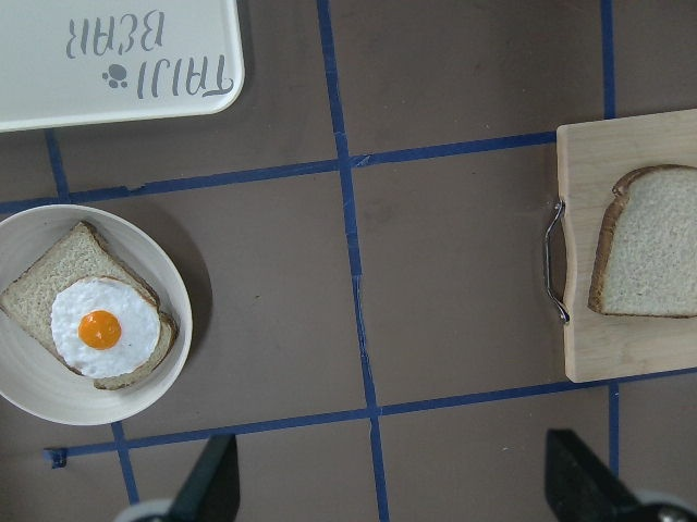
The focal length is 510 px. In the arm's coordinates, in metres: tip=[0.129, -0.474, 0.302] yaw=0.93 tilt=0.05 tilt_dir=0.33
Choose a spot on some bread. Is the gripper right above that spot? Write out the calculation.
Bread: at (645, 271)
Going straight down, the gripper lands at: (352, 279)
Gap right in the picture ≈ 0.258 m
Gap up in the picture ≈ 0.003 m
Picture right, in the arm's axes = (cos(yaw), sin(yaw)) = (cos(0.93), sin(0.93)) = (0.598, 0.802)
Picture up, in the arm's axes = (-sin(yaw), cos(yaw)) = (-0.802, 0.598)
Move = gap right · picture right + gap up · picture up = 0.258 · (0.598, 0.802) + 0.003 · (-0.802, 0.598) = (0.152, 0.209) m
Goal = tip + move = (0.129, -0.474) + (0.152, 0.209) = (0.281, -0.265) m
Length of the move = √(0.152² + 0.209²) = 0.258 m
Lined up (within 0.02 m)? 0.258 ≥ 0.02, so no
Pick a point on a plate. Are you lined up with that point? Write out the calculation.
Plate: at (37, 383)
Going straight down, the gripper lands at: (352, 279)
Gap right in the picture ≈ -0.293 m
Gap up in the picture ≈ -0.089 m
Picture right, in the arm's axes = (cos(yaw), sin(yaw)) = (cos(0.93), sin(0.93)) = (0.598, 0.802)
Picture up, in the arm's axes = (-sin(yaw), cos(yaw)) = (-0.802, 0.598)
Move = gap right · picture right + gap up · picture up = -0.293 · (0.598, 0.802) + (-0.089) · (-0.802, 0.598) = (-0.104, -0.288) m
Goal = tip + move = (0.129, -0.474) + (-0.104, -0.288) = (0.025, -0.762) m
Length of the move = √((-0.104)² + (-0.288)²) = 0.306 m
Lined up (within 0.02 m)? 0.306 ≥ 0.02, so no
